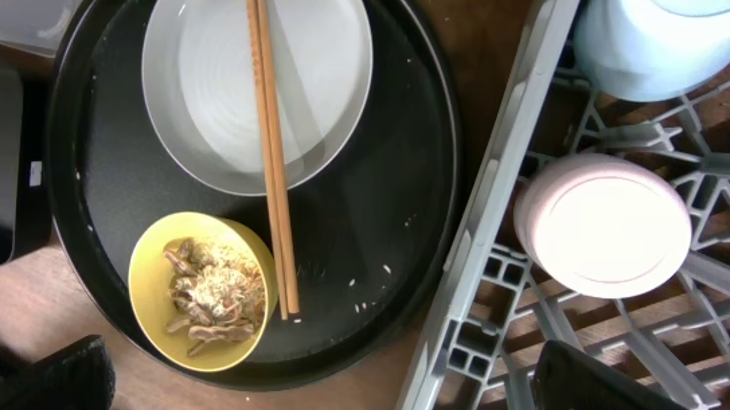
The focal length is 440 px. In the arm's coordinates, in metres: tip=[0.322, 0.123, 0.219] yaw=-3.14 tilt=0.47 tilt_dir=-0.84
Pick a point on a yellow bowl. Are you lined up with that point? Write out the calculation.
Yellow bowl: at (188, 223)
Spot straight below the gripper: (420, 225)
Offset right in the image ~ -0.170 m
Offset up in the image ~ -0.004 m
Image right, in the arm's axes = (cos(yaw), sin(yaw)) = (cos(-3.14), sin(-3.14)) = (-1.000, -0.002)
Image up, in the arm's axes = (-sin(yaw), cos(yaw)) = (0.002, -1.000)
Move = offset right * image right + offset up * image up = -0.170 * (-1.000, -0.002) + (-0.004) * (0.002, -1.000) = (0.170, 0.004) m
Goal = tip + move = (0.322, 0.123) + (0.170, 0.004) = (0.492, 0.127) m
Length of the move = sqrt(0.170**2 + 0.004**2) = 0.170 m
Lined up (within 0.02 m)? 0.170 >= 0.02, so no
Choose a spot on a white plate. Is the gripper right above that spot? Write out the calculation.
White plate: at (196, 62)
Spot straight below the gripper: (420, 225)
Offset right in the image ~ -0.179 m
Offset up in the image ~ 0.122 m
Image right, in the arm's axes = (cos(yaw), sin(yaw)) = (cos(-3.14), sin(-3.14)) = (-1.000, -0.002)
Image up, in the arm's axes = (-sin(yaw), cos(yaw)) = (0.002, -1.000)
Move = offset right * image right + offset up * image up = -0.179 * (-1.000, -0.002) + 0.122 * (0.002, -1.000) = (0.179, -0.122) m
Goal = tip + move = (0.322, 0.123) + (0.179, -0.122) = (0.501, 0.001) m
Length of the move = sqrt(0.179**2 + (-0.122)**2) = 0.217 m
Lined up (within 0.02 m)? 0.217 >= 0.02, so no
